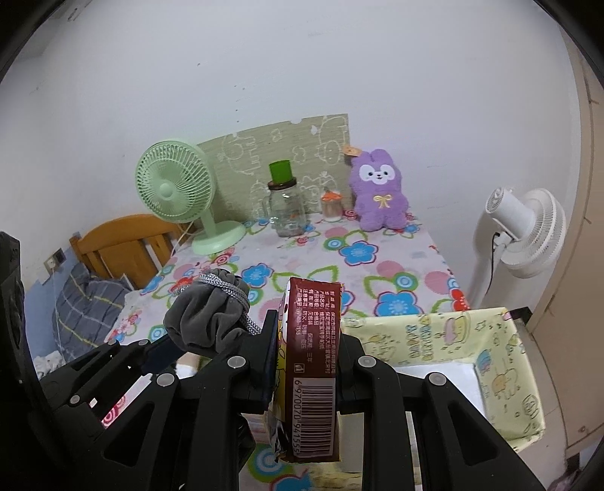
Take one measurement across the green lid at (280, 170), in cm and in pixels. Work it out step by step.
True size ≈ 5.4 cm
Opposite edges: (278, 160), (283, 183)
Apparent size = √((283 - 278)² + (183 - 160)²) = 24 px
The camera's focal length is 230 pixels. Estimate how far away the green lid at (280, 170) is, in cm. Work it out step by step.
Depth = focal length × true size / apparent size = 230 × 5.4 / 24 = 51.8 cm
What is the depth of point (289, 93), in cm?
50.4
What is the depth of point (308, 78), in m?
0.474
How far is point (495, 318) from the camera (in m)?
0.177
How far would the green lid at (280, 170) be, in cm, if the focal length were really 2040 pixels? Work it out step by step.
Depth = focal length × true size / apparent size = 2040 × 5.4 / 24 = 459.0 cm
